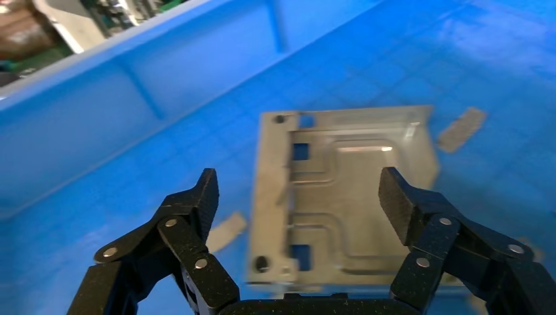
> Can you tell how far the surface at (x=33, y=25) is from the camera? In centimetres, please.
188.1 centimetres
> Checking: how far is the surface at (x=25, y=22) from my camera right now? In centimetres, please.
186.3 centimetres
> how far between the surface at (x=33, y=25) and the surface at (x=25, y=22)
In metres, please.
0.043 metres
